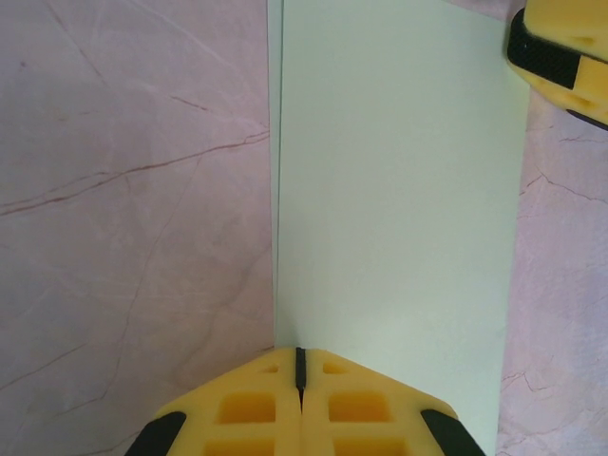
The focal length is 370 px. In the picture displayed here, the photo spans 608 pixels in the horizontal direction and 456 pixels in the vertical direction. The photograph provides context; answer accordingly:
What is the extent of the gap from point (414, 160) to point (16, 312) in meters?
0.095

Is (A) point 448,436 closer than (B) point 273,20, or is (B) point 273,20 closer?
(A) point 448,436

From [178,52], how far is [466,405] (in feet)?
0.499

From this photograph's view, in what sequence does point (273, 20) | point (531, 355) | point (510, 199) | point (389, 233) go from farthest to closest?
point (531, 355) > point (510, 199) > point (389, 233) > point (273, 20)

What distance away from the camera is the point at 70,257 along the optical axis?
65 mm

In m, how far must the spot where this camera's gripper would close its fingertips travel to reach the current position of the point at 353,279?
0.027

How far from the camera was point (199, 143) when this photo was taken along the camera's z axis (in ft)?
0.238

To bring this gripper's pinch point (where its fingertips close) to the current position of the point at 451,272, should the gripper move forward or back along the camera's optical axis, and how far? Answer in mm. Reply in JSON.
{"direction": "forward", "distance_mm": 28}

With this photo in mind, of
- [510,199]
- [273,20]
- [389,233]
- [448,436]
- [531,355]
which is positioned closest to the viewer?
[448,436]

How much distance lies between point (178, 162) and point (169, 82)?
0.57 inches

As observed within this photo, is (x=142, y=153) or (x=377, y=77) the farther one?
(x=377, y=77)

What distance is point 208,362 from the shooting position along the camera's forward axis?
82 mm

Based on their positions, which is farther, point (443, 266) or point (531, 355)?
point (531, 355)

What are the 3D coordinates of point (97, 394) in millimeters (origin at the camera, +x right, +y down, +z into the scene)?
(-39, 32, 71)

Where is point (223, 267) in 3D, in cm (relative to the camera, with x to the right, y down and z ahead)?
(-1.6, 0.8, 8.0)

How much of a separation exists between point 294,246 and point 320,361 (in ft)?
0.086

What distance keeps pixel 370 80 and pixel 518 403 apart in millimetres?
158

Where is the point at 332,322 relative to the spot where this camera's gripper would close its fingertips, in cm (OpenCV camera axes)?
(0.8, -1.1, 0.6)

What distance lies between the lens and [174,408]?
0.206 feet

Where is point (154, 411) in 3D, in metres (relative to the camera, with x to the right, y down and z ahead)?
(-0.030, 0.039, 0.078)

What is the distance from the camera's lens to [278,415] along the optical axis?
0.199 feet

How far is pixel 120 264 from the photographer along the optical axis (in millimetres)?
69

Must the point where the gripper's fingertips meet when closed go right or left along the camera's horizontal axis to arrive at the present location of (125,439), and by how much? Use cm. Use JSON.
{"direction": "left", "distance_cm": 3.6}

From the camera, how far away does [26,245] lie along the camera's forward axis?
61 mm

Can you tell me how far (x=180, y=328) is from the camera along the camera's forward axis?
0.254 feet

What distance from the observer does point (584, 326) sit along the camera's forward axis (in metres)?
0.186

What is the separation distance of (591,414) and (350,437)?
24.0 centimetres
